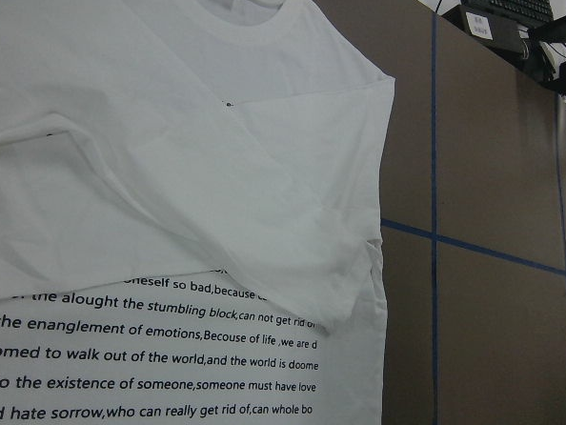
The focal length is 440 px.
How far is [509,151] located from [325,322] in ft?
1.79

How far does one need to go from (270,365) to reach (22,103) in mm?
338

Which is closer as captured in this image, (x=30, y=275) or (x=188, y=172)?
(x=30, y=275)

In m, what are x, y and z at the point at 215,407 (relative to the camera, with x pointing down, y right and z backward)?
(0.187, -0.065, -0.423)

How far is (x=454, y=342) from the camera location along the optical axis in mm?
635

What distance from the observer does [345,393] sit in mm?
510

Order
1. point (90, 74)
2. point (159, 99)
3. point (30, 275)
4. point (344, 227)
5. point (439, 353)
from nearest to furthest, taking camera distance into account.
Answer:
1. point (30, 275)
2. point (90, 74)
3. point (159, 99)
4. point (344, 227)
5. point (439, 353)

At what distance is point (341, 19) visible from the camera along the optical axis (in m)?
0.63

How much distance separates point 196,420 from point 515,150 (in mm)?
745

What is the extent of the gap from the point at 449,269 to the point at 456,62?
0.37m

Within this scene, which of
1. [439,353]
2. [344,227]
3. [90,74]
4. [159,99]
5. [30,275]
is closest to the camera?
[30,275]

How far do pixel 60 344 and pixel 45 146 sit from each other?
0.550ft

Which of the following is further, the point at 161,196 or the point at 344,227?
the point at 344,227

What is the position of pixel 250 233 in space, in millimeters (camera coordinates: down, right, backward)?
(23, -35, -476)

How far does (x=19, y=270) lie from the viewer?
356 mm

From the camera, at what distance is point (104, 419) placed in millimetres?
368

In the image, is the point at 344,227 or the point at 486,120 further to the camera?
the point at 486,120

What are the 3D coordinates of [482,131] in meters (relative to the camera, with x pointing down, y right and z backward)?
(-0.145, 0.355, -0.786)

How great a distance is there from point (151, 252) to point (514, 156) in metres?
0.71

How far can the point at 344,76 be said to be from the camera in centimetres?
61.0

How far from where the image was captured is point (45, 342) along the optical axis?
14.01 inches

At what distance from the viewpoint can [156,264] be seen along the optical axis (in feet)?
1.37

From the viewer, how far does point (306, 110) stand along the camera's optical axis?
0.56 meters
